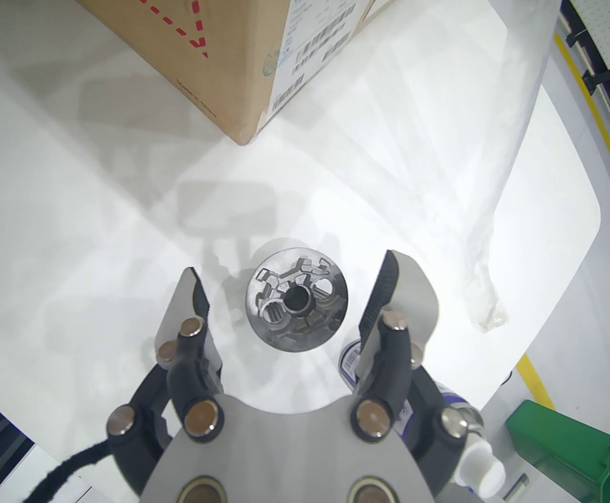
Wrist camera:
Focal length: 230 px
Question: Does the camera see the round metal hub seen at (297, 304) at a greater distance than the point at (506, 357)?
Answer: No

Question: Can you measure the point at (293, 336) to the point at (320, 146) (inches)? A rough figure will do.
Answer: ~6 inches

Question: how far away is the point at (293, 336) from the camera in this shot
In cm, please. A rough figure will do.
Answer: It's 13 centimetres away.

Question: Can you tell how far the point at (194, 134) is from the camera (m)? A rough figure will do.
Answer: It's 0.16 metres away.

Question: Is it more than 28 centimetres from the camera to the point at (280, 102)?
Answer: No

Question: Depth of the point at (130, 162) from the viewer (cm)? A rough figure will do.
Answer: Roughly 16 centimetres.

